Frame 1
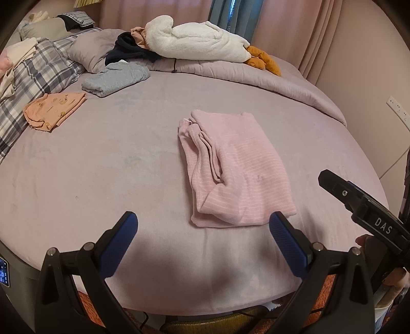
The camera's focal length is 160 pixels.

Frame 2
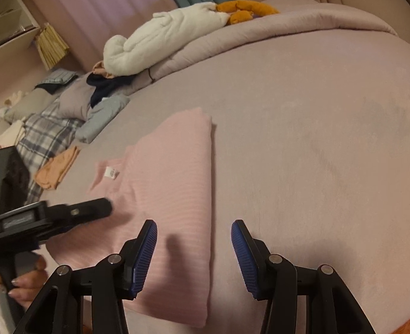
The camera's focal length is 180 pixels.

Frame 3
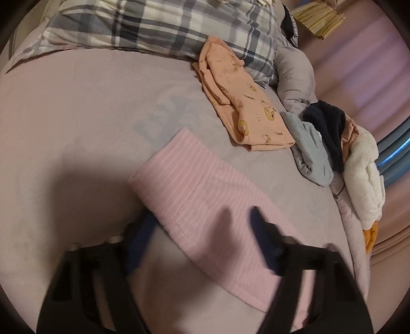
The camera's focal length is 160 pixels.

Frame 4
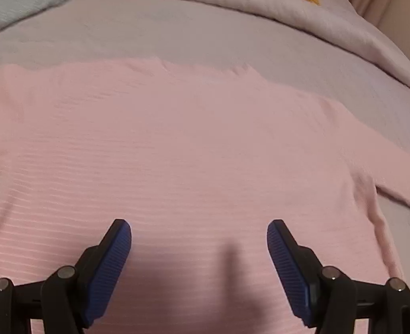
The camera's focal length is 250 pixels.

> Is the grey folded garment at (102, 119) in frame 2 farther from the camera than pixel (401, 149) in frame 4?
Yes.
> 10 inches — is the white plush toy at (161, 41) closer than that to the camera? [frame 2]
No.
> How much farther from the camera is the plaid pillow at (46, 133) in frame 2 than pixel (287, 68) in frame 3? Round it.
7 inches.
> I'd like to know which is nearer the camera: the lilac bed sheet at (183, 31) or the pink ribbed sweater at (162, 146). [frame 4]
The pink ribbed sweater.
